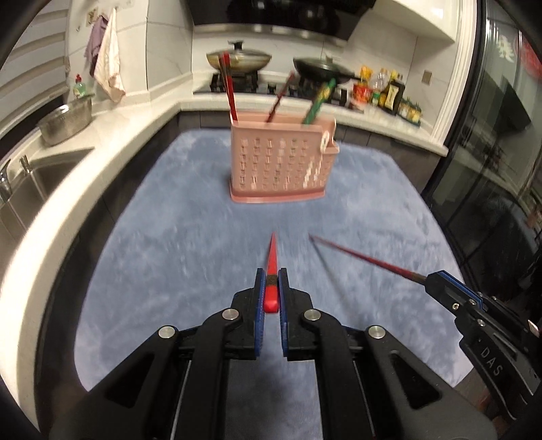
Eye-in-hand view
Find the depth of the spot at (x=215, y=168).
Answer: 438 millimeters from the camera.
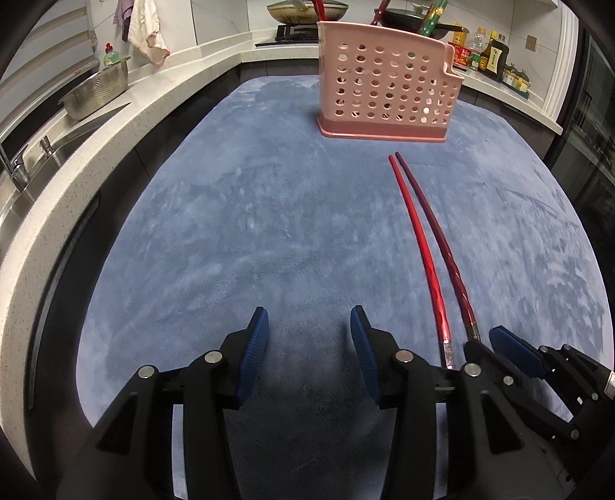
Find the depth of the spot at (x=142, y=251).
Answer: 183 millimeters from the camera.
